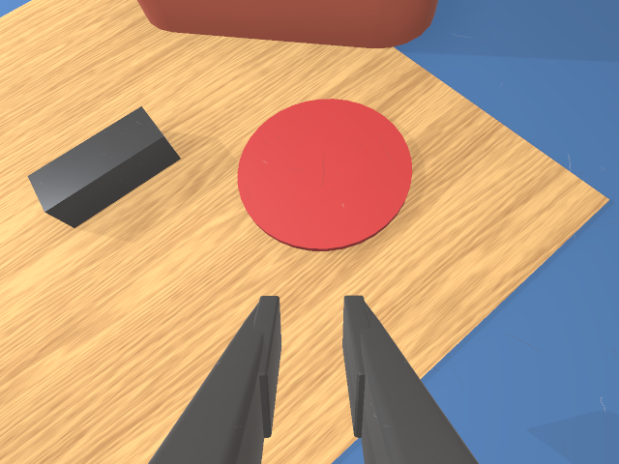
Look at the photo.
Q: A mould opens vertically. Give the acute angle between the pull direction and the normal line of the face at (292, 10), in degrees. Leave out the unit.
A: 90
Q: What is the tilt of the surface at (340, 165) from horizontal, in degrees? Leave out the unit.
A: 0
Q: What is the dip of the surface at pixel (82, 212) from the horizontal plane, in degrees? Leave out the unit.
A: 90
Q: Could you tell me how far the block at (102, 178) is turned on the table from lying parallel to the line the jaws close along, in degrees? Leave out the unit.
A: 37
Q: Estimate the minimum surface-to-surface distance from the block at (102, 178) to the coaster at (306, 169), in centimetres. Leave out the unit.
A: 3.9
